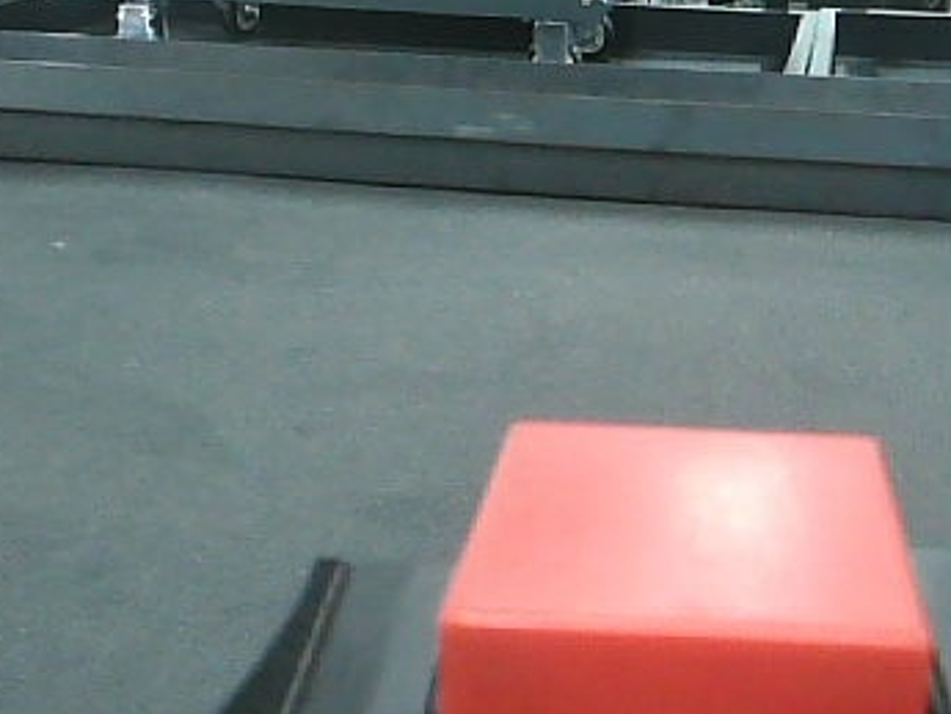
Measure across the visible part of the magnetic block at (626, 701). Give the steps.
Real size ~ 3.1 cm
Edge pixels: (436, 701), (930, 701)
Apparent size = 930 - 436 = 494 px
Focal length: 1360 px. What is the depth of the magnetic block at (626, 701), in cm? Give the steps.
Distance = focal length * real size / apparent size = 1360 * 3.1 / 494 = 8.5 cm
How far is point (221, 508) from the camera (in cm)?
59.2
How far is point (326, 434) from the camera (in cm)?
65.6
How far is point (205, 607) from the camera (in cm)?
52.4
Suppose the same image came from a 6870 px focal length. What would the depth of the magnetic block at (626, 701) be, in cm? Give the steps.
Distance = focal length * real size / apparent size = 6870 * 3.1 / 494 = 43.1 cm
